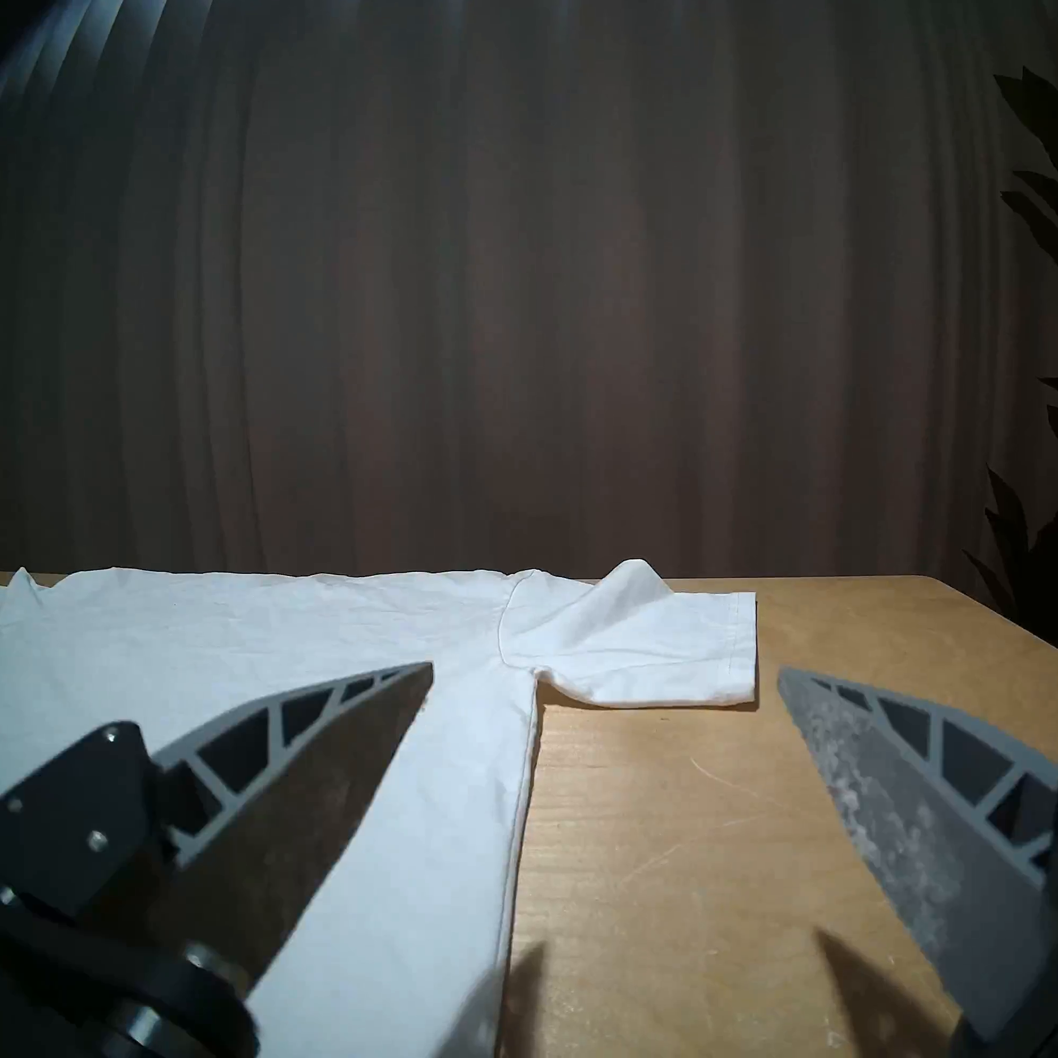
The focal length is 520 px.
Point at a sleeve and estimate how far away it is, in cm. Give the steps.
Pixel: (619, 641)
Endpoints: (498, 635), (755, 631)
Apparent size = √((755 − 498)² + (635 − 631)²) = 257 px
Real size ≈ 17.6 cm
Distance = focal length × real size / apparent size = 520 × 17.6 / 257 = 35.6 cm
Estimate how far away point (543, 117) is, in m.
0.895
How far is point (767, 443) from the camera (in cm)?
100.1
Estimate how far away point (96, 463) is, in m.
1.003
